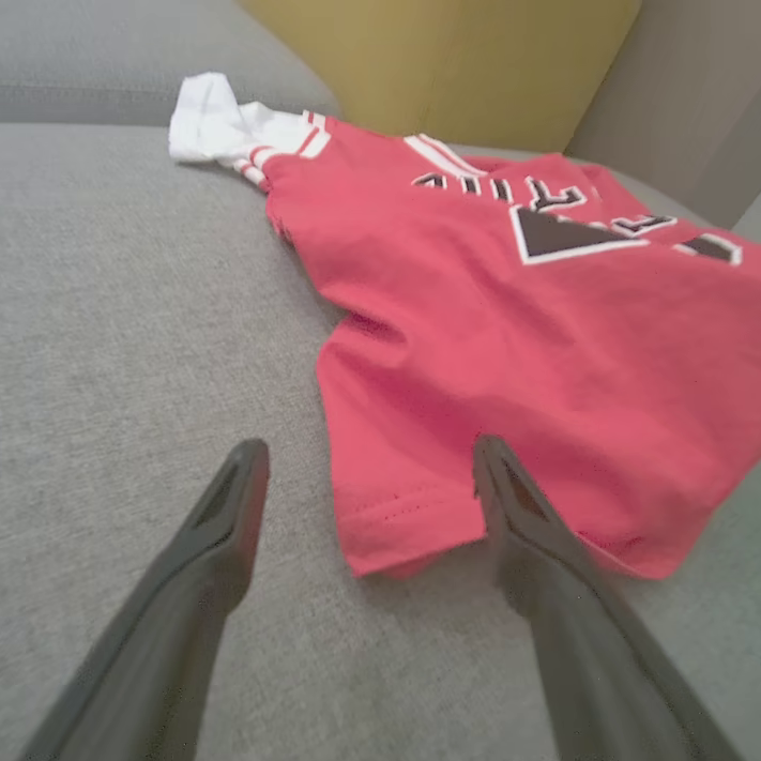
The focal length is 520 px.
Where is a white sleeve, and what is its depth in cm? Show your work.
Location: (223, 130)
Edge pixels: (175, 110), (304, 149)
Size in the image = sqrt((304 - 175)**2 + (149 - 110)**2) = 135 px
Physical size ~ 7.8 cm
Distance from the camera = focal length * physical size / size in the image = 520 * 7.8 / 135 = 30.0 cm
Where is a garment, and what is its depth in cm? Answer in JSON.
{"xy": [584, 328], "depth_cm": 18.5}
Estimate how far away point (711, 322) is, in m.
0.175
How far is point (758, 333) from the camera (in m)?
0.171
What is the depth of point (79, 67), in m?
0.434
